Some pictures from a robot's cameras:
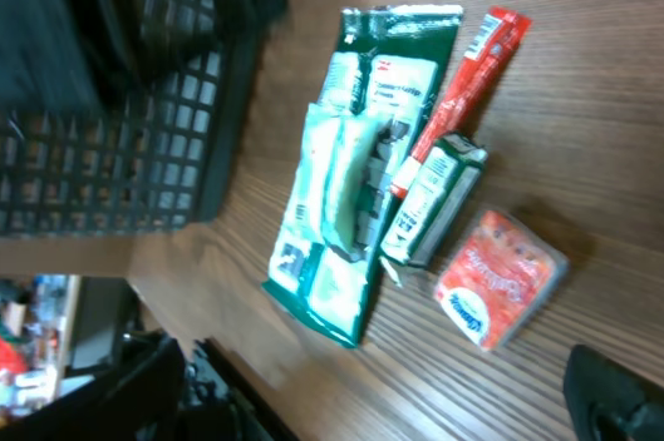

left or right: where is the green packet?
Right.
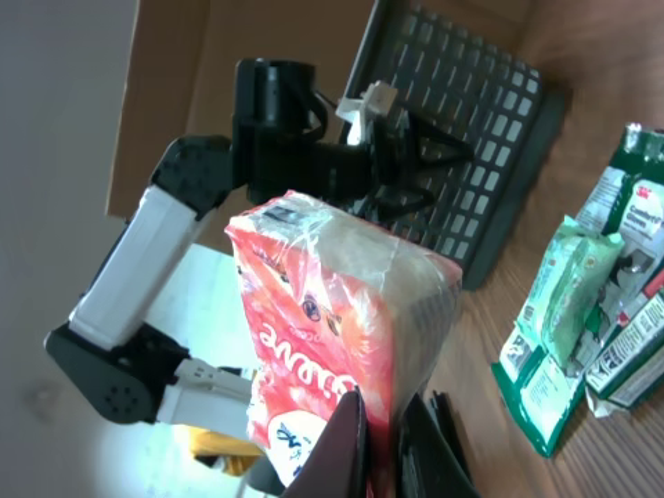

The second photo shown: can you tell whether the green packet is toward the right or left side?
Right.
